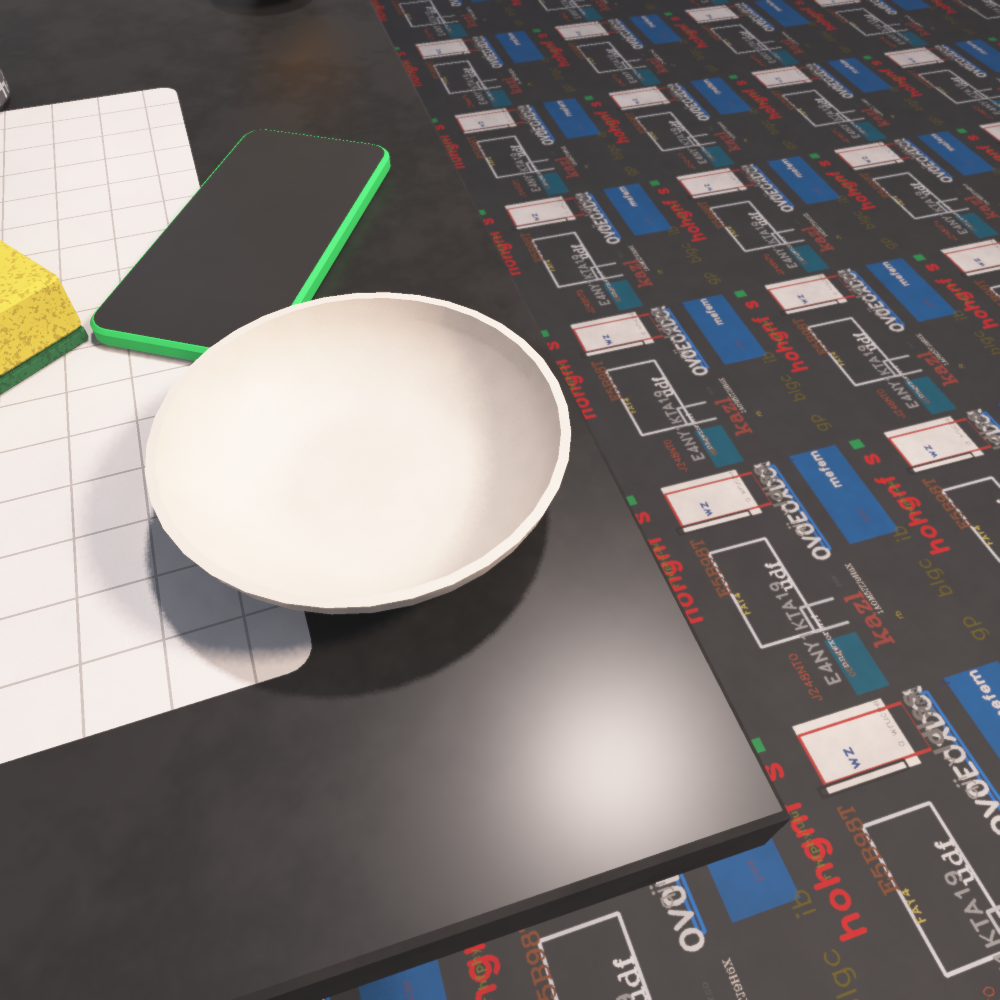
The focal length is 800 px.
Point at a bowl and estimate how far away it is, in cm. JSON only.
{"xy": [358, 452], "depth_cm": 27.3}
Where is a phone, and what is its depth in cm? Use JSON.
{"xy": [244, 243], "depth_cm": 33.7}
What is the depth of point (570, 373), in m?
1.369
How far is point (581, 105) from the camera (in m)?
1.936
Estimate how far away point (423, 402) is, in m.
0.285
